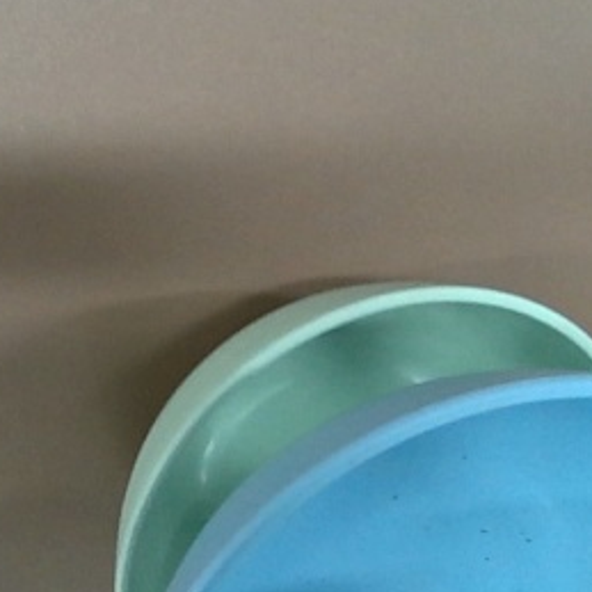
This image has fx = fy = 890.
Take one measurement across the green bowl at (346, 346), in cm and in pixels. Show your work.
Actual size ≈ 11.0 cm
Opposite edges: (119, 542), (517, 294)
Size in pixels = √((517 − 119)² + (542 − 294)²) = 469 px
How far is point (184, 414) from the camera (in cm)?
20.6
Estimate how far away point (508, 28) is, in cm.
22.6
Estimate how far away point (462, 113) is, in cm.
23.1
